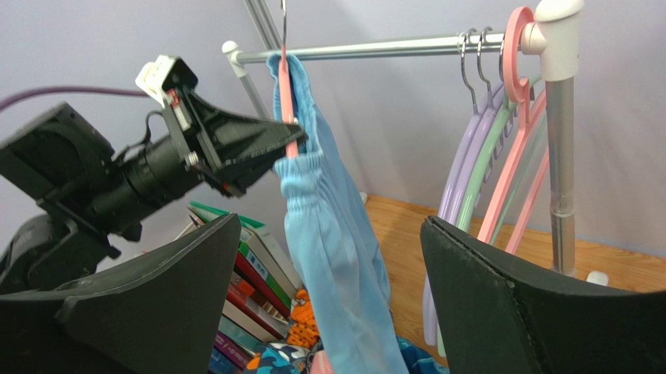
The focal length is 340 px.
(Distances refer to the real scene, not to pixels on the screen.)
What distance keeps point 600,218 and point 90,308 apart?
0.825 meters

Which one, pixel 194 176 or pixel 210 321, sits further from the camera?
pixel 194 176

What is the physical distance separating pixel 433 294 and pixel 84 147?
29.4 cm

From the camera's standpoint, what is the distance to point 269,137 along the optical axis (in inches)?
12.19

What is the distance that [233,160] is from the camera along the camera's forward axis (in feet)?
0.956

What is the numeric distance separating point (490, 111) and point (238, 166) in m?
0.254

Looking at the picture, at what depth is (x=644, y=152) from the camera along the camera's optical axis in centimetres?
53.3

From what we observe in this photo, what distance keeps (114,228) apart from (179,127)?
11.4 cm

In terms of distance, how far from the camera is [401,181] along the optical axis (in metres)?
0.924

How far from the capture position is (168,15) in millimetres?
661

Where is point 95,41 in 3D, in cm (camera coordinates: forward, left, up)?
(58.0, 40.8, 25.3)

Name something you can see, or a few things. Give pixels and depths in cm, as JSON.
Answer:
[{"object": "rail", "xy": [375, 48], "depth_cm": 38.6}]

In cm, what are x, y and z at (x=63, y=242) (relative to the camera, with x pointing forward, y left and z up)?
(27.7, 22.1, -4.8)

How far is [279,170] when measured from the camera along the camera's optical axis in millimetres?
308

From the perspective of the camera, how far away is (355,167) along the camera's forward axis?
39.67 inches

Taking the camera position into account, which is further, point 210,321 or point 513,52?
point 513,52

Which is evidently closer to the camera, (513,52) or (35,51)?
(513,52)

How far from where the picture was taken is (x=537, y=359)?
6.6 cm
